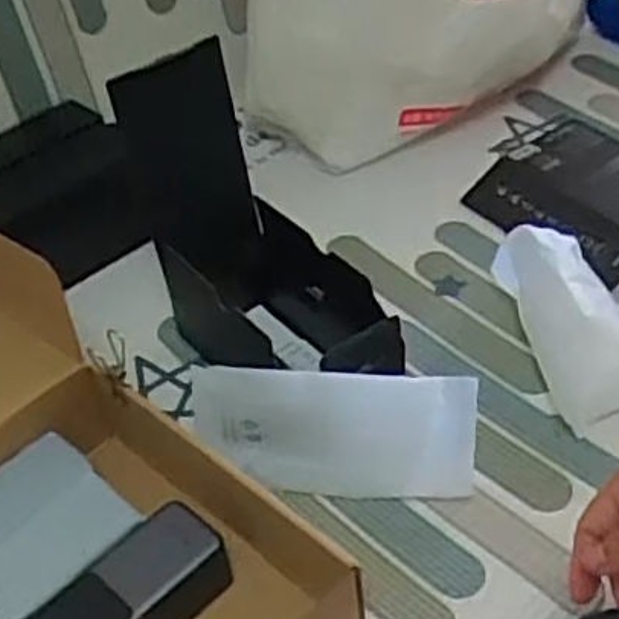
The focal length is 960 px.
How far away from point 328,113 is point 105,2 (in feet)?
0.78

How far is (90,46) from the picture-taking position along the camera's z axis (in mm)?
921

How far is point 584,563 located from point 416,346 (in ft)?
1.07

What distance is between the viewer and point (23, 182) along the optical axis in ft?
2.64

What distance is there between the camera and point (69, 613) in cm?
59.2

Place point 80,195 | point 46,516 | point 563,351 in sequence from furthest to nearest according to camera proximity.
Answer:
point 80,195 > point 563,351 > point 46,516

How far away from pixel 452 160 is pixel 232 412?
43.6cm

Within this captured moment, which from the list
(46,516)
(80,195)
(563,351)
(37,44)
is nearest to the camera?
(46,516)

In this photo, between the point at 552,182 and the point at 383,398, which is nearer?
the point at 383,398

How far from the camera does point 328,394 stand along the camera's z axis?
0.66 m

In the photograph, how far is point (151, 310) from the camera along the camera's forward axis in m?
0.84

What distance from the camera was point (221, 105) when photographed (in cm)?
73.3

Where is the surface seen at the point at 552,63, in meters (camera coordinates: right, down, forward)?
(0.265, -0.268, 1.067)

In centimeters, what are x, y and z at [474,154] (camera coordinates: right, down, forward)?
(17.1, -16.0, 100.8)

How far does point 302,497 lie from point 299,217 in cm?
37.5

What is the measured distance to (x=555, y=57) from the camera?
1076 millimetres

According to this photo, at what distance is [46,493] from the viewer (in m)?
0.65

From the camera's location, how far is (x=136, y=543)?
2.016 ft

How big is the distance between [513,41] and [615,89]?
0.16m

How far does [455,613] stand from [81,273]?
17.75 inches

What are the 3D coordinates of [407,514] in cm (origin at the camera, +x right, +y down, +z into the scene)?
(6.9, 14.5, 67.6)

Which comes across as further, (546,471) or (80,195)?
(80,195)
